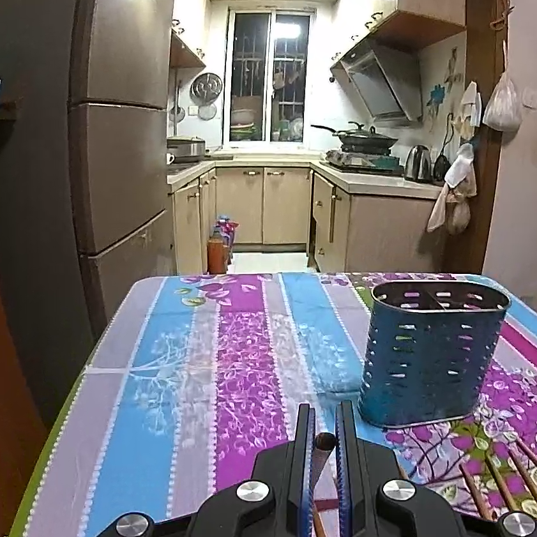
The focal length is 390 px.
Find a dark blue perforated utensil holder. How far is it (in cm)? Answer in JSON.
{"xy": [435, 332], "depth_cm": 36.4}
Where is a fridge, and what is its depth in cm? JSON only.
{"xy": [55, 271], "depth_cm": 78.9}
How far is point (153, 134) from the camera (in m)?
1.060
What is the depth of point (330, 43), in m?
3.007
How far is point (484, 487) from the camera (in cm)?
33.5
